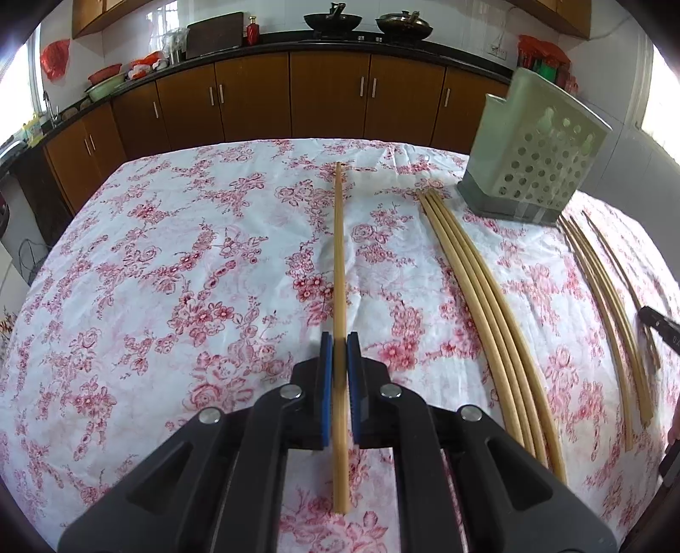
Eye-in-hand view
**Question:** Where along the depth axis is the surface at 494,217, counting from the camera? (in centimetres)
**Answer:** ~21.1 centimeters

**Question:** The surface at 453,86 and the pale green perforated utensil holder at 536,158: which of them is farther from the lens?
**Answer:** The surface at 453,86

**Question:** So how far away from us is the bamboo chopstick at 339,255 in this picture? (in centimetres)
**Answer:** ~16.5 centimeters

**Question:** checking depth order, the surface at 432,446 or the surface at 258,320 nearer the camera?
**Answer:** The surface at 432,446

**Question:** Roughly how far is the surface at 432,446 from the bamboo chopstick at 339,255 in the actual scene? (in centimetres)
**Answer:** ~12.9 centimeters

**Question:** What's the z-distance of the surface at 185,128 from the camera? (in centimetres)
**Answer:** ~109.0 centimeters

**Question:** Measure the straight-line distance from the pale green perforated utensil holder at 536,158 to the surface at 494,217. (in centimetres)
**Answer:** ~7.3 centimeters

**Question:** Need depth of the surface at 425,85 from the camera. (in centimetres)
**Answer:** ~97.2 centimeters

